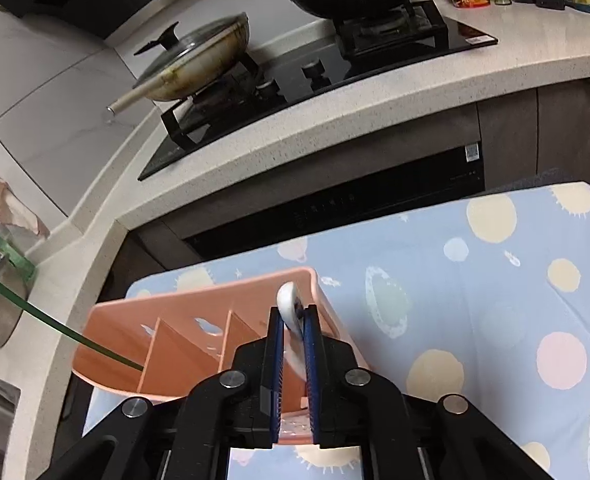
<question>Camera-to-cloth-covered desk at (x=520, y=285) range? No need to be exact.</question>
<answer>about 9 inches</answer>
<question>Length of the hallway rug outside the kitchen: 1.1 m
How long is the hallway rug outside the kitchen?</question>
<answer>The hallway rug is 1.1 m long.</answer>
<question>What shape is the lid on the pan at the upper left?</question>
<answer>Round and slightly domed</answer>
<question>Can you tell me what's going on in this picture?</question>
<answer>A black gripper holds a white, curved object over a pinkish-orange divided container on a patterned blue cloth, with a kitchen counter and a black stove behind it.</answer>
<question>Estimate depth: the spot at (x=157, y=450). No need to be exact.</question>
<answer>about 2 inches</answer>
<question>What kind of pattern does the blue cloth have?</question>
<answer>It has pale cream, pink and bluish spots, some of them with spiky edges.</answer>
